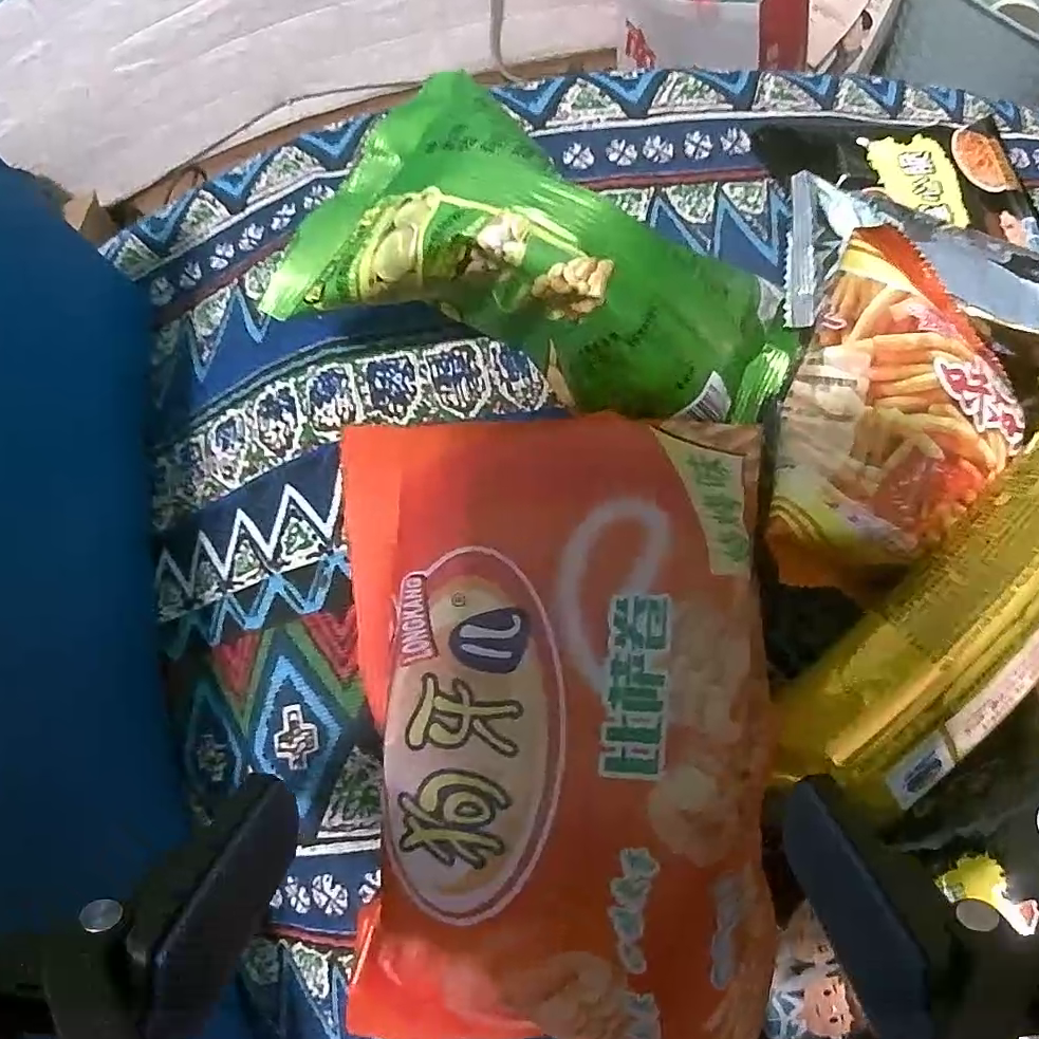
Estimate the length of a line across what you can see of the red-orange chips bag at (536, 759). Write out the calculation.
Physical size ~ 6.9 cm
Edge pixels: (385, 761), (768, 758)
Size in pixels = sqrt((768 - 385)**2 + (761 - 758)**2) = 383 px
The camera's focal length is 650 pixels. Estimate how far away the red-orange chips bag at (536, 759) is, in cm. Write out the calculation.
Depth = focal length * physical size / size in pixels = 650 * 6.9 / 383 = 11.7 cm
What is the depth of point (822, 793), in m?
0.09
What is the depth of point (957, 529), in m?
0.12
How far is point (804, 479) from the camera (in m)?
0.13
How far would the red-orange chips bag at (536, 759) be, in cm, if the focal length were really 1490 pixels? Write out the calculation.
Depth = focal length * physical size / size in pixels = 1490 * 6.9 / 383 = 26.8 cm
